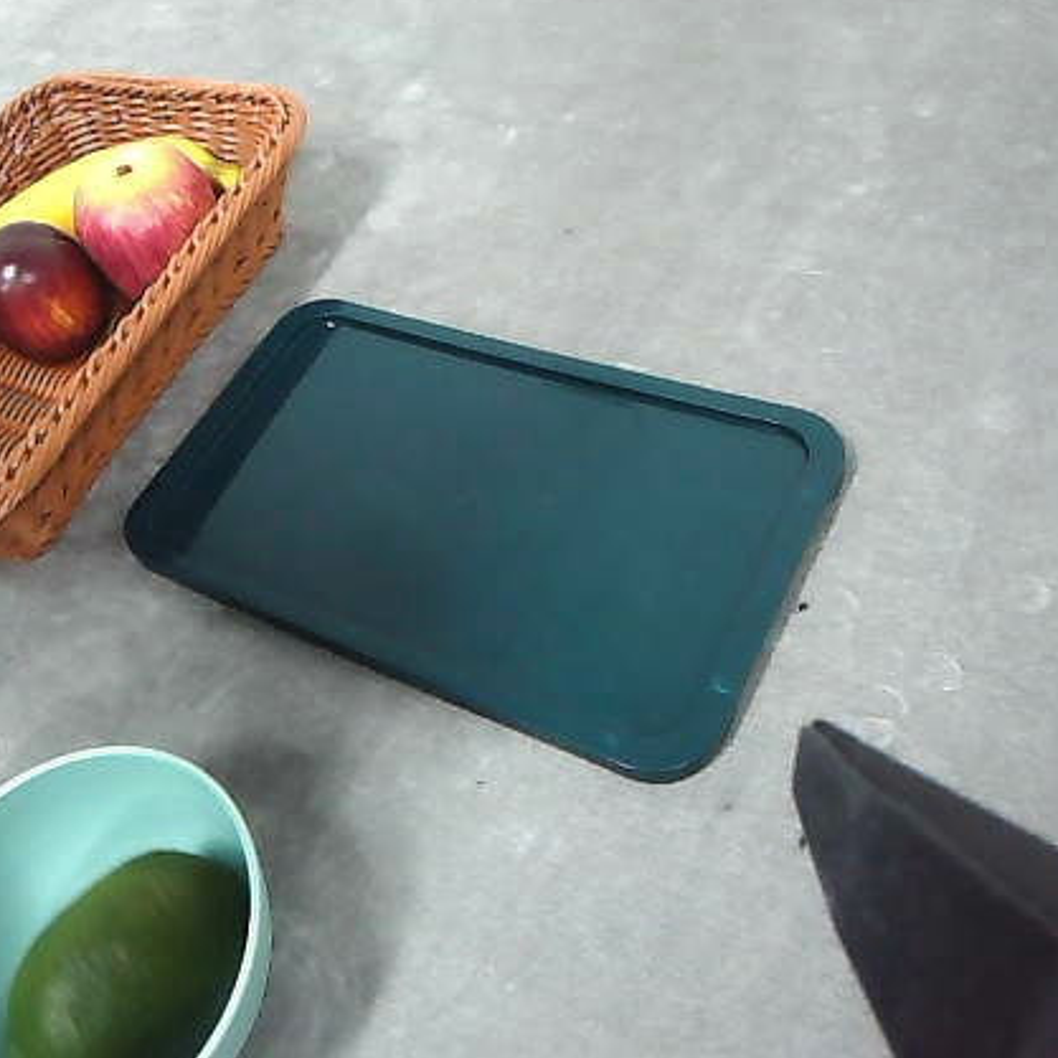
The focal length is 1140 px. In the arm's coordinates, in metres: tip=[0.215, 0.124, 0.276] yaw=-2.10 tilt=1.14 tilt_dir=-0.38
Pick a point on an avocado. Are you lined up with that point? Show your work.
Avocado: at (128, 970)
Going straight down, the gripper lands: below the picture
Gap right in the picture ≈ -0.139 m
Gap up in the picture ≈ 0.063 m
Picture right, in the arm's axes = (cos(yaw), sin(yaw)) = (cos(-2.10), sin(-2.10)) = (-0.505, -0.863)
Picture up, in the arm's axes = (-sin(yaw), cos(yaw)) = (0.863, -0.505)
Move = gap right * picture right + gap up * picture up = -0.139 * (-0.505, -0.863) + 0.063 * (0.863, -0.505) = (0.125, 0.088) m
Target = tip + move = (0.215, 0.124) + (0.125, 0.088) = (0.340, 0.212) m
Length of the move = sqrt(0.125^2 + 0.088^2) = 0.153 m
Lined up (within 0.02 m)? 0.153 >= 0.02, so no
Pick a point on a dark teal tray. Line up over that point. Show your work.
Dark teal tray: at (508, 529)
Going straight down, the gripper lands: below the picture
Gap right in the picture ≈ -0.019 m
Gap up in the picture ≈ 0.234 m
Picture right, in the arm's axes = (cos(yaw), sin(yaw)) = (cos(-2.10), sin(-2.10)) = (-0.505, -0.863)
Picture up, in the arm's axes = (-sin(yaw), cos(yaw)) = (0.863, -0.505)
Move = gap right * picture right + gap up * picture up = -0.019 * (-0.505, -0.863) + 0.234 * (0.863, -0.505) = (0.212, -0.102) m
Target = tip + move = (0.215, 0.124) + (0.212, -0.102) = (0.427, 0.022) m
Length of the move = sqrt(0.212^2 + (-0.102)^2) = 0.235 m
Lined up to begin with (within 0.02 m)? 0.235 >= 0.02, so no
